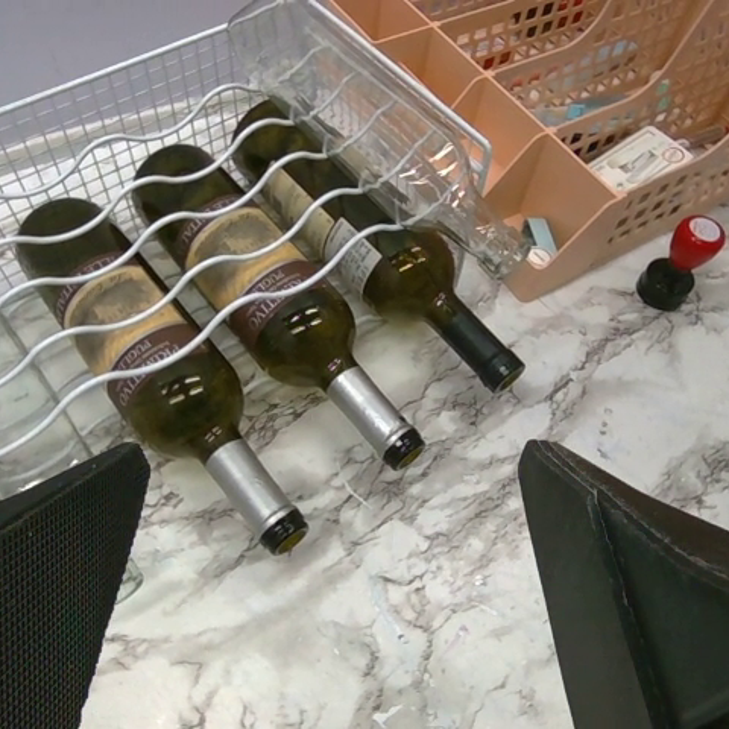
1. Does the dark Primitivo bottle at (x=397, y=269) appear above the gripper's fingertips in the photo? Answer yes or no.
Yes.
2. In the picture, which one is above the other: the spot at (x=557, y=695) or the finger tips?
The finger tips.
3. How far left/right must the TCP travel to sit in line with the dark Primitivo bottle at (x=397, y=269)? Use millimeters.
Right 32 millimeters.
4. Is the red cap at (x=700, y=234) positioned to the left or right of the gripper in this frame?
Right.
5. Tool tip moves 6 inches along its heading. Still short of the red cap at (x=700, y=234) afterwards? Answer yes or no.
Yes.
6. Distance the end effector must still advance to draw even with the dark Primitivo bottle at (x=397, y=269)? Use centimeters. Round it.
27 centimeters.
